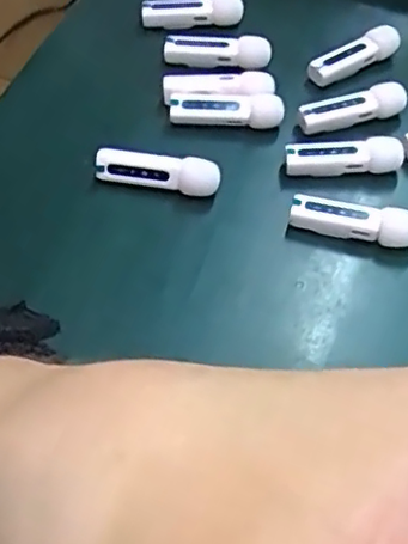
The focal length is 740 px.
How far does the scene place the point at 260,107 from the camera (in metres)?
0.41

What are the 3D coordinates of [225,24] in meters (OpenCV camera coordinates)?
(0.014, -0.164, 0.474)

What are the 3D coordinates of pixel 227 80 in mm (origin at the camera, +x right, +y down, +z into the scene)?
(14, -110, 414)

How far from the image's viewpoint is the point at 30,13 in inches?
26.63

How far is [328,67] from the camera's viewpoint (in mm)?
433

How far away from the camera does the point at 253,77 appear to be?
417mm

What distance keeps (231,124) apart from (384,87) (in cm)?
9.2

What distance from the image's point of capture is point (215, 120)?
0.41 m

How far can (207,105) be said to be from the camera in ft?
1.34

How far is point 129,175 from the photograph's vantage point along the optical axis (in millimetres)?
387

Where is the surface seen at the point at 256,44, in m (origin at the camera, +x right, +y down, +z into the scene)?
(0.032, -0.139, 0.439)

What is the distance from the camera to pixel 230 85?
0.41 metres

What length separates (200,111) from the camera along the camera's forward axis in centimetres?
41.0
